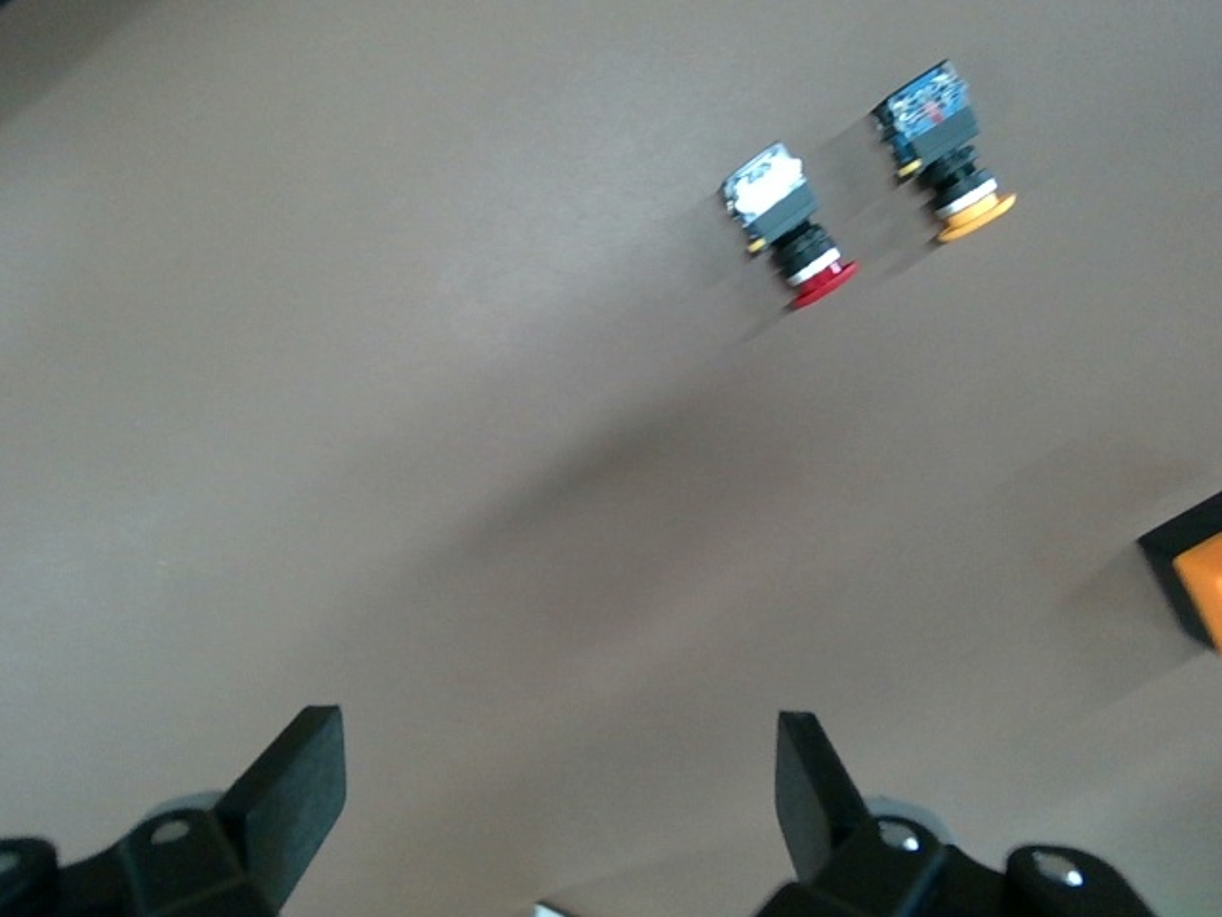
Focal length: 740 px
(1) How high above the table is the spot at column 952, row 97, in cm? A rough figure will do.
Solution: approx. 3cm
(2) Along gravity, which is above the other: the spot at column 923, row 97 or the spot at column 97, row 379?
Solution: the spot at column 923, row 97
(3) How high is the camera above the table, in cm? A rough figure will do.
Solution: approx. 42cm
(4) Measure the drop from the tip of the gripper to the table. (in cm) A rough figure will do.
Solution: approx. 27cm
